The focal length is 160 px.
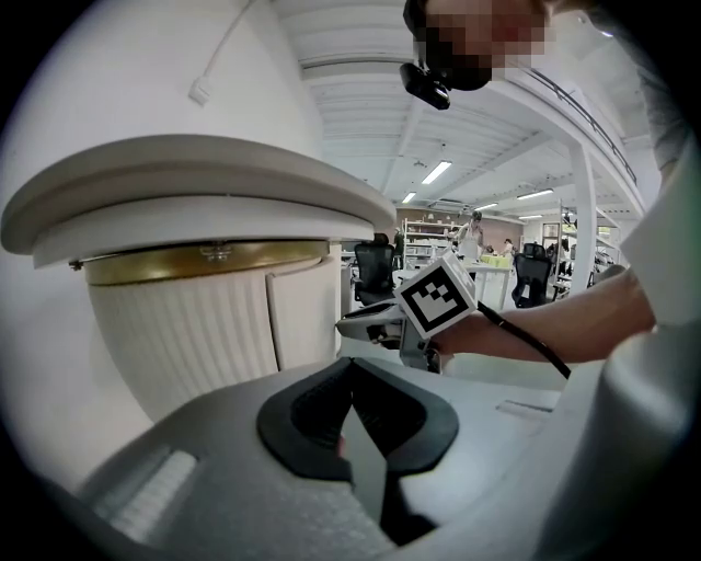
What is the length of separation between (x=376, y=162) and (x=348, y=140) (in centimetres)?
104.8

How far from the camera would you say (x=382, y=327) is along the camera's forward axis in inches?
8.89

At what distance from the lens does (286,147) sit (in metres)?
1.030

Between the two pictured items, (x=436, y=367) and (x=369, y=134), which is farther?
(x=369, y=134)

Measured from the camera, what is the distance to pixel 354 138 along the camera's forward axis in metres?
2.363

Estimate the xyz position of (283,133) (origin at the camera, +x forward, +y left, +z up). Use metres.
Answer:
(0.939, 0.493, 1.095)

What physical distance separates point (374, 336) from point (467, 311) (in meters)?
0.129

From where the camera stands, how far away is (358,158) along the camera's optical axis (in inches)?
121.59

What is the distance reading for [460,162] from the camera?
2727 millimetres

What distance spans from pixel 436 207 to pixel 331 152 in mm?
3653

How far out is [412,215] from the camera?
4.758 metres

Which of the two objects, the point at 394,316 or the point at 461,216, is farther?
the point at 461,216

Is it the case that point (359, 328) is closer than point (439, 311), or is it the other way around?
point (439, 311)

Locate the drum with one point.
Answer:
(186, 328)

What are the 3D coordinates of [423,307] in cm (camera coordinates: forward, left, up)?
(17.5, -8.3, -3.1)

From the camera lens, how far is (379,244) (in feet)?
6.852

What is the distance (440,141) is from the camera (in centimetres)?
217.3

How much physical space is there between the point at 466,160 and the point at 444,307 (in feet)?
13.929
